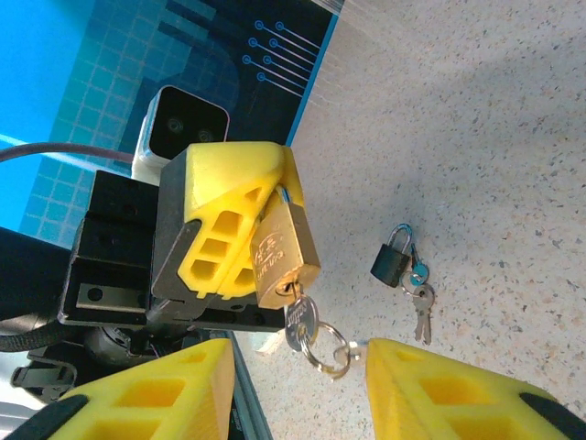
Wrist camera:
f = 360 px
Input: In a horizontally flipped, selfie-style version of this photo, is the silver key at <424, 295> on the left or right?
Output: left
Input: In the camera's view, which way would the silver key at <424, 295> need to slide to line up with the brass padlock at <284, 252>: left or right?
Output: left
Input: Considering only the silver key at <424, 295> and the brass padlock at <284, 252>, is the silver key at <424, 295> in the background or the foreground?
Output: the background
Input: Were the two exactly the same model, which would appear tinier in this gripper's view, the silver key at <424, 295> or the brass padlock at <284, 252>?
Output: the silver key
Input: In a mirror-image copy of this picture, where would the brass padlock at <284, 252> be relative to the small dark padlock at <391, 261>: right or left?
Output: right
